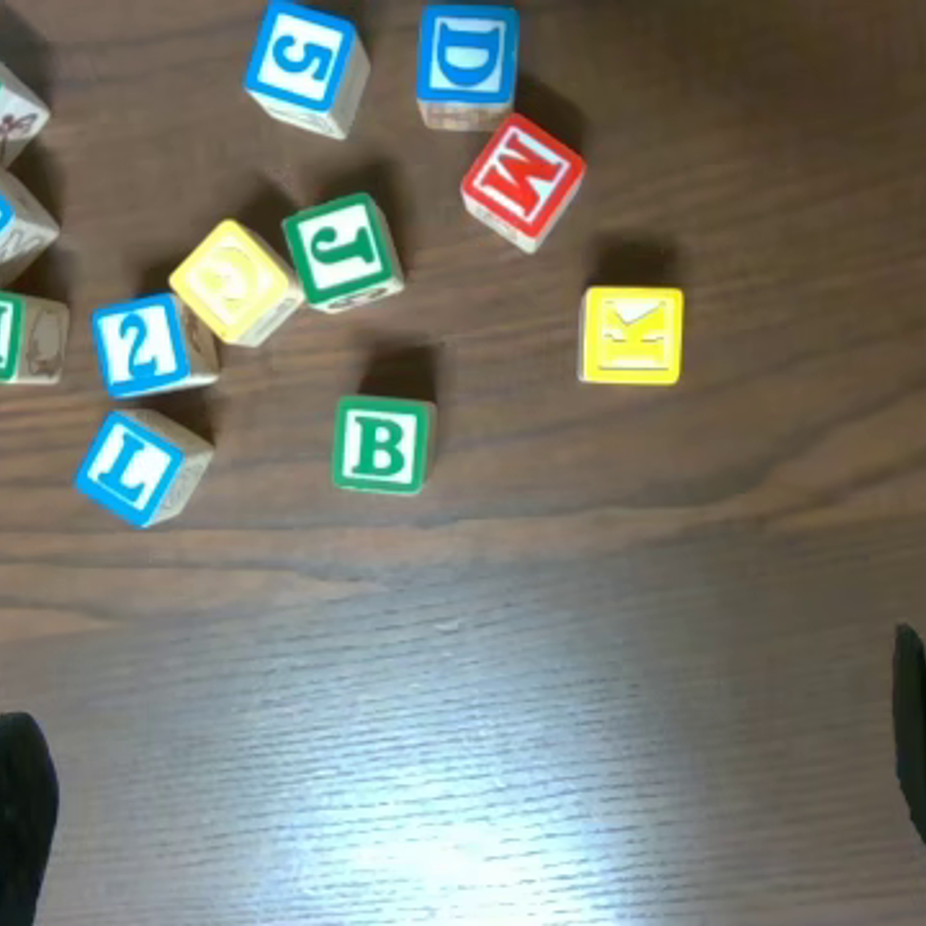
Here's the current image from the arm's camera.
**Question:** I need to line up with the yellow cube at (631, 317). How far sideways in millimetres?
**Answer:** right by 56

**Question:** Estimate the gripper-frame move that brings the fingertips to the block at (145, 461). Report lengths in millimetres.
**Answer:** left by 104; down by 47; forward by 184

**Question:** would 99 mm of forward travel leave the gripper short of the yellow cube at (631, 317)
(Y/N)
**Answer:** Y.

